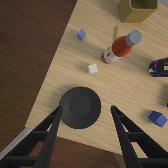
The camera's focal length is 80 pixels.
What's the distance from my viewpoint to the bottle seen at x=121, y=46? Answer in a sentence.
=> It's about 19.1 cm away.
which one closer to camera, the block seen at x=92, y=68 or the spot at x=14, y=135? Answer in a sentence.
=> The nearer one is the block seen at x=92, y=68.
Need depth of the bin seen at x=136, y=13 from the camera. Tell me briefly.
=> Roughly 27.1 cm from the viewpoint.
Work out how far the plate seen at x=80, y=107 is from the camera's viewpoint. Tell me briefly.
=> Roughly 29.1 cm from the viewpoint.
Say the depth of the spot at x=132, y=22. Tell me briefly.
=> Somewhere near 31.5 cm.
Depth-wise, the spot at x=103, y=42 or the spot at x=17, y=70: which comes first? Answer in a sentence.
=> It's the spot at x=103, y=42.
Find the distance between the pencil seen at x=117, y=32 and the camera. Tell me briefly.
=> Roughly 30.0 cm.
